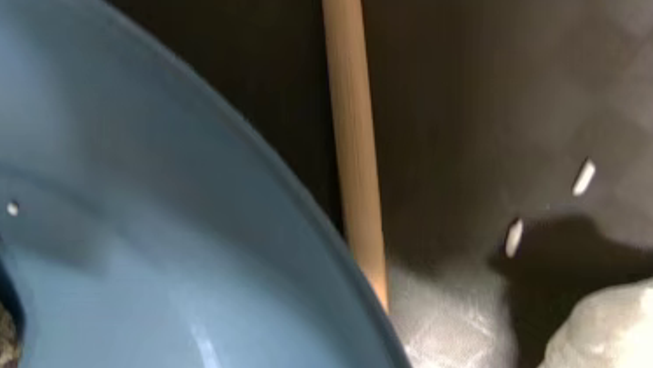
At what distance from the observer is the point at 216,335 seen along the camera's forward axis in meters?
0.114

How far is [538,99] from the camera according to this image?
11.0 cm

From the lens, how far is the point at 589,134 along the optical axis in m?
0.111

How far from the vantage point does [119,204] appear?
0.358 feet

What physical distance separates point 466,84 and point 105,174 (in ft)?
0.231

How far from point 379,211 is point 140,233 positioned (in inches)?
1.87

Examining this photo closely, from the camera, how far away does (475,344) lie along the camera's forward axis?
0.390 feet

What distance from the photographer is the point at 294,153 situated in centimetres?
11.2

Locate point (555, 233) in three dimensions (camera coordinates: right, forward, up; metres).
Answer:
(0.044, 0.115, -0.010)

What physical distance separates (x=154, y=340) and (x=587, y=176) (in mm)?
93

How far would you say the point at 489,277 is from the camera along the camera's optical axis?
116mm

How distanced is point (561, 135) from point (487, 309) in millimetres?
37

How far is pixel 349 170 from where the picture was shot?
0.111m

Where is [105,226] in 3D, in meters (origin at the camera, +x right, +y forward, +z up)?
(-0.045, 0.112, -0.009)

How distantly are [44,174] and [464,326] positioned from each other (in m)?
0.091

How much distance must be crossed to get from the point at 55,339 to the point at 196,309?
0.034 m

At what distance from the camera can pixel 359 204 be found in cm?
11.1

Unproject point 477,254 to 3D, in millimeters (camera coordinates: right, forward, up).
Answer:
(29, 116, -14)
